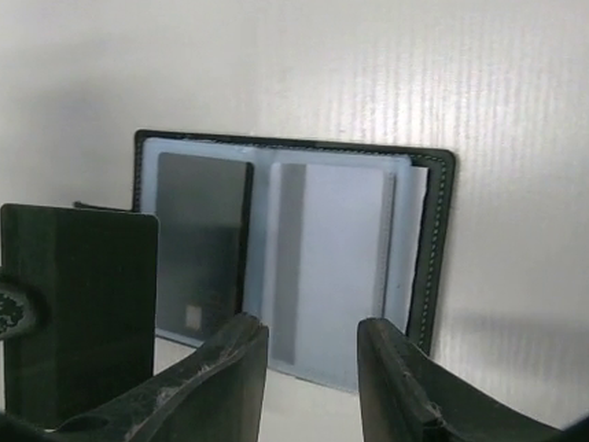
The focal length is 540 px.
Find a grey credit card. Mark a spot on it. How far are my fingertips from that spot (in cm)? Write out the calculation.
Where the fingertips would meet: at (310, 329), depth ≈ 14.9 cm
Grey credit card: at (205, 194), depth ≈ 24.3 cm
Forward = object depth - fingertip depth = 24.3 - 14.9 = 9.4 cm
Right of the fingertips ≈ -4.9 cm
Down from the fingertips ≈ -4.9 cm
Straight-line distance = √(forward² + right² + down²) = √(9.4² + (-4.9)² + (-4.9)²) = 11.7 cm
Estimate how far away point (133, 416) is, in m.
0.08
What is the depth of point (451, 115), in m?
0.20
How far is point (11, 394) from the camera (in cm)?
19.4
